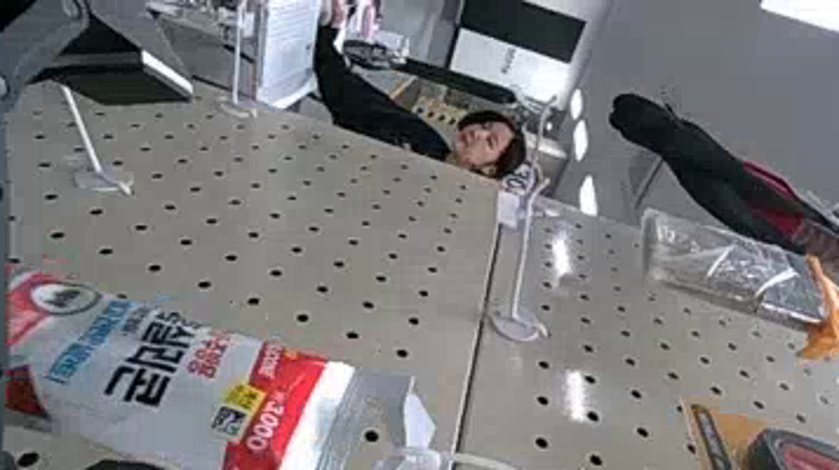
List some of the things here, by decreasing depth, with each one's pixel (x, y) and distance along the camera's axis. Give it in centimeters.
- white metal display hook: [99, 179], 32.8 cm
- white metal display hook: [513, 320], 32.5 cm

